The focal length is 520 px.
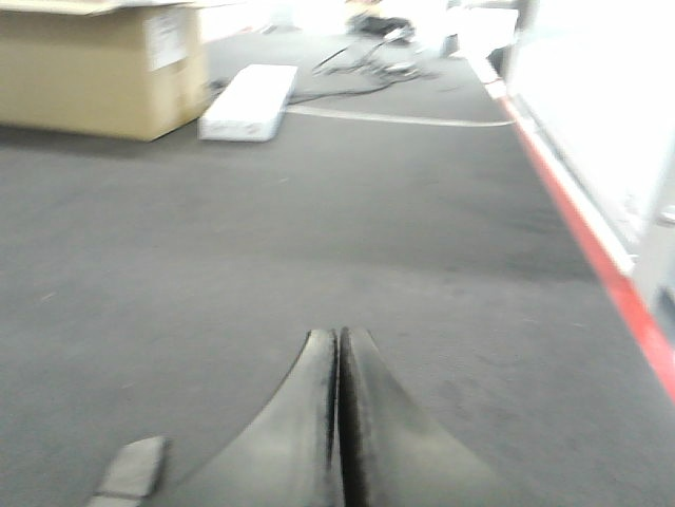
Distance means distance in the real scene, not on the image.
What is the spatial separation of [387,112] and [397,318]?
88.9 cm

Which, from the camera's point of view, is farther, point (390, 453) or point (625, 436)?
point (625, 436)

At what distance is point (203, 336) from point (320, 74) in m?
1.424

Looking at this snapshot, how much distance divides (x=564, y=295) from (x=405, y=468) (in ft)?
1.901

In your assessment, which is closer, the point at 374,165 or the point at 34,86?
the point at 374,165

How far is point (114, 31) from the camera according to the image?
37.54 inches

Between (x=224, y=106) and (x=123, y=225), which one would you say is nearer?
(x=123, y=225)

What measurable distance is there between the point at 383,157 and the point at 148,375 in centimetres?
67.4

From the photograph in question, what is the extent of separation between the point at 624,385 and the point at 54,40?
1.068m

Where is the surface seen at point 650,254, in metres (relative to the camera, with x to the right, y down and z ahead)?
(0.362, 0.020, 0.610)

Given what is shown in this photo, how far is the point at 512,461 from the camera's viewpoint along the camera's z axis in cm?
38.6

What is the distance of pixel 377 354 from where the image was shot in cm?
11.0

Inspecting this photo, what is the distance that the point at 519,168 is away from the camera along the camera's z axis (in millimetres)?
976

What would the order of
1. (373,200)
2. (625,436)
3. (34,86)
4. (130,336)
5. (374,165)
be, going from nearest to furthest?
(625,436)
(130,336)
(373,200)
(374,165)
(34,86)

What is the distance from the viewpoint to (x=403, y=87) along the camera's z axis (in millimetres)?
1628

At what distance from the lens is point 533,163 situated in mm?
1007

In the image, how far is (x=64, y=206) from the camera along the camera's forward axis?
760mm

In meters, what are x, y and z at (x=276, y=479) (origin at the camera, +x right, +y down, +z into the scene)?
(-0.008, 0.031, 0.067)

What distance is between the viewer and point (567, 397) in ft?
1.466

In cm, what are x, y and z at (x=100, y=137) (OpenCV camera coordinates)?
(-47.9, -20.0, 105.7)

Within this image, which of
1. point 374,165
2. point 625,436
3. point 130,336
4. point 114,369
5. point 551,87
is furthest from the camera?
point 551,87

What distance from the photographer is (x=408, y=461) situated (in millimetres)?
72

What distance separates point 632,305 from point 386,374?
0.575 m
